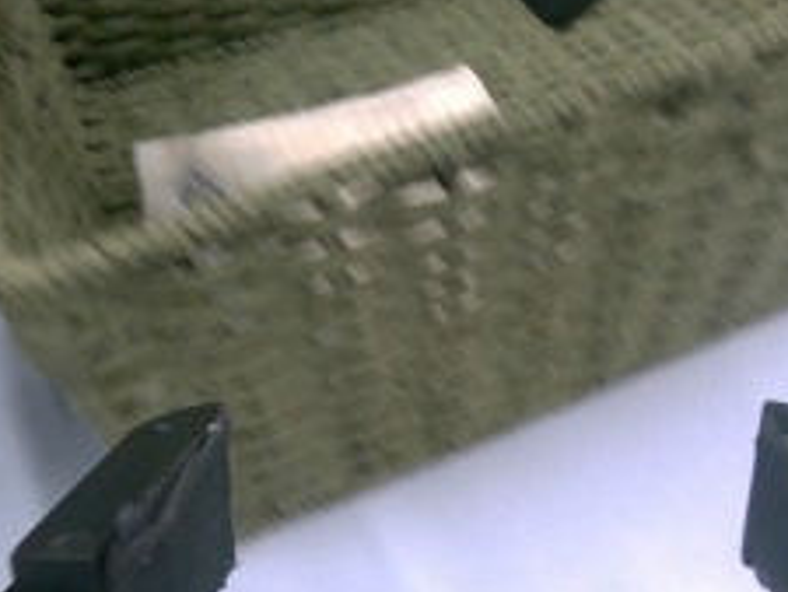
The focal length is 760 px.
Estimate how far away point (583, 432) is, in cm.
24.6
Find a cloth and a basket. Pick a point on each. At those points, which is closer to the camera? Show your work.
Cloth: at (295, 145), depth ~ 28.8 cm
Basket: at (562, 264), depth ~ 19.1 cm
Compare the depths: 19.1 < 28.8
Closer to the camera: basket
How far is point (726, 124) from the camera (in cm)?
17.5
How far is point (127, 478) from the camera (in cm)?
7.7
